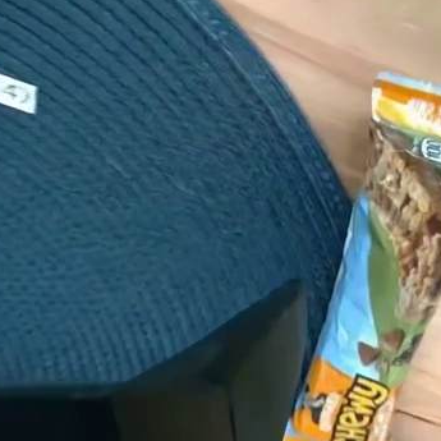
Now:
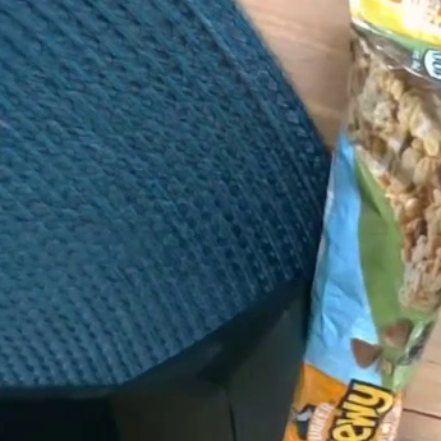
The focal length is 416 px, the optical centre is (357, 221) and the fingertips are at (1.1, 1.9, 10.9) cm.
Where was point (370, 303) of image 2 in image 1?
[373, 315]
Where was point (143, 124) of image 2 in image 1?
[217, 174]
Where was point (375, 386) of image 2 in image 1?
[374, 381]
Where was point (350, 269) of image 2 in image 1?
[361, 289]
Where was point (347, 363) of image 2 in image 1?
[353, 361]
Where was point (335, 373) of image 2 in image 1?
[344, 368]
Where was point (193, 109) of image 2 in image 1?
[254, 165]
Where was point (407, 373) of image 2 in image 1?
[399, 373]
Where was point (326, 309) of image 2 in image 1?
[340, 318]
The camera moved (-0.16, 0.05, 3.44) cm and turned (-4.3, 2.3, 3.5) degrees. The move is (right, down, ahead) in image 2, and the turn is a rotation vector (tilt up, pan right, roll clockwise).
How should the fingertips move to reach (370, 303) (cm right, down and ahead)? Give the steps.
Same point in image 1: (373, 315)
Lens distortion: small
With the camera's turn undone = (373, 315) rotated by (4.3, -2.3, -3.5) degrees = (361, 282)
Parallax in y = 282 - 303 = -21 px
Pixels from centre = 282 - 221 = 61 px
Depth = (focal length * move down - pixels from centre * move ahead) / parallax = (416 * 0.05 - 61 * 3.44) / (-21) = (20.8 - 209.84) / (-21) = -189.04 / (-21) = 9.0 cm
Right of the camera = (x - centre x) * depth / focal length = (370 - 357) * 9.0 / 416 = 0.3 cm
Down from the camera = (y - centre y) * depth / focal length = (303 - 221) * 9.0 / 416 = 1.8 cm
Offset = (right, down, depth) - fingertips = (0.3, 1.8, 9.0) - (1.1, 1.9, 10.9) = (-0.8, -0.1, -1.9) cm
Between the fingers? yes
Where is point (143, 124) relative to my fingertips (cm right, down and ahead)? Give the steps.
Same point in image 1: (217, 174)
Lens distortion: small
With the camera's turn undone = (217, 174) rotated by (4.3, -2.3, -3.5) degrees = (193, 151)
Parallax in x = 193 - 143 = 50 px
Pixels from centre = 193 - 357 = -164 px
Depth = (focal length * move right - pixels from centre * move ahead) / parallax = (416 * (-0.16) - (-164) * 3.44) / 50 = (-66.56 - (-564.16)) / 50 = 497.6 / 50 = 10.0 cm
Right of the camera = (x - centre x) * depth / focal length = (143 - 357) * 10.0 / 416 = -5.1 cm
Down from the camera = (y - centre y) * depth / focal length = (124 - 221) * 10.0 / 416 = -2.3 cm
Offset = (right, down, depth) - fingertips = (-5.1, -2.3, 10.0) - (1.1, 1.9, 10.9) = (-6.2, -4.2, -0.9) cm
Between the fingers? no
